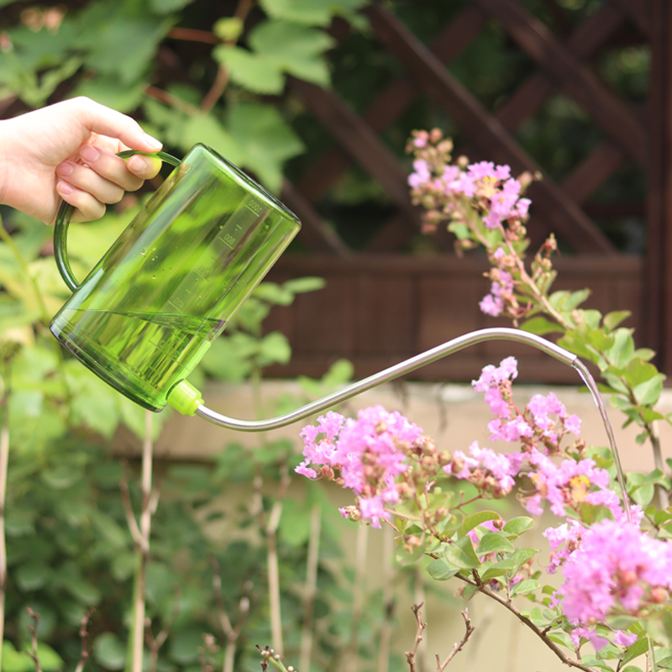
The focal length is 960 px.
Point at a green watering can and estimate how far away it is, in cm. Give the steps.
Location: (205, 291)
Opposite edges: (58, 262), (595, 384)
Apparent size = sqrt((595 - 58)**2 + (384 - 262)**2) = 551 px
Real size ~ 38.3 cm
Distance = focal length * real size / apparent size = 960 * 38.3 / 551 = 66.7 cm
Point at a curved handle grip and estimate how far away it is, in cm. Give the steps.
Location: (65, 222)
Opposite edges: (55, 260), (146, 153)
Apparent size = sqrt((146 - 55)**2 + (260 - 153)**2) = 140 px
Real size ~ 10.4 cm
Distance = focal length * real size / apparent size = 960 * 10.4 / 140 = 71.3 cm
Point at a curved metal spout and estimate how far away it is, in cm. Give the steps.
Location: (417, 364)
Opposite edges: (196, 411), (592, 380)
Apparent size = sqrt((592 - 196)**2 + (411 - 380)**2) = 397 px
Real size ~ 23.9 cm
Distance = focal length * real size / apparent size = 960 * 23.9 / 397 = 57.8 cm
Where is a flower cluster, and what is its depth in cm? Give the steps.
Location: (480, 217)
Opposite edges: (420, 130), (531, 308)
Apparent size = sqrt((531 - 420)**2 + (308 - 130)**2) = 210 px
Real size ~ 17.4 cm
Distance = focal length * real size / apparent size = 960 * 17.4 / 210 = 79.5 cm
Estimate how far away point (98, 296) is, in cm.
67.4
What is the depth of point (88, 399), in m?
1.096
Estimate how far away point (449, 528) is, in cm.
59.1
